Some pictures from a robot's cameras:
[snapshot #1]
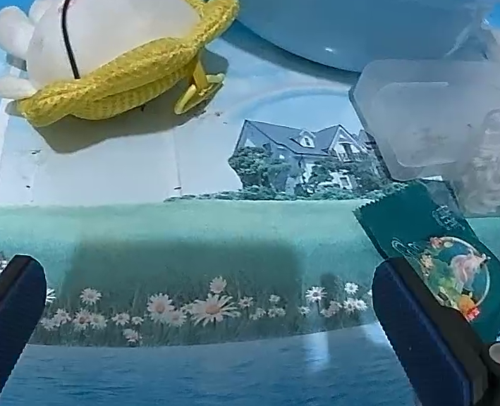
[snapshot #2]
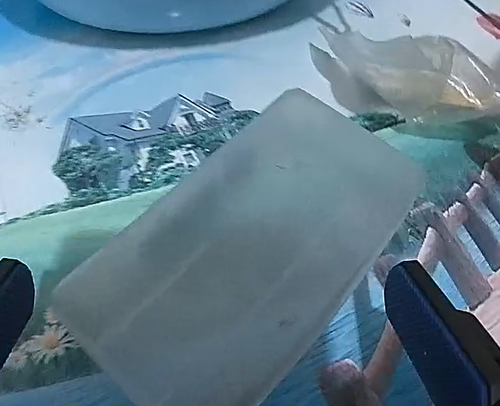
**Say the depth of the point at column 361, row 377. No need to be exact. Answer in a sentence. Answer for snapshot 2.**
Relative to the camera, the point at column 361, row 377 sits at a depth of 13 centimetres.

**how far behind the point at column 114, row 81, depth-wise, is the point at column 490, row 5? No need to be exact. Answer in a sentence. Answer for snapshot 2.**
The point at column 490, row 5 is more remote from the camera than the point at column 114, row 81 by 8 centimetres.

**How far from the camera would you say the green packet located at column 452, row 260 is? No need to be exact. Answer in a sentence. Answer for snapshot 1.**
From where the picture was taken, the green packet located at column 452, row 260 is about 18 centimetres away.

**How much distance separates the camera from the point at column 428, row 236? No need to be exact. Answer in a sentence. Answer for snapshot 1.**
The point at column 428, row 236 lies at roughly 19 centimetres from the camera.

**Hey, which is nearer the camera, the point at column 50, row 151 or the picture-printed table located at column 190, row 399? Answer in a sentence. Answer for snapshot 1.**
Of the point at column 50, row 151 and the picture-printed table located at column 190, row 399, the lower depth value goes to the picture-printed table located at column 190, row 399.

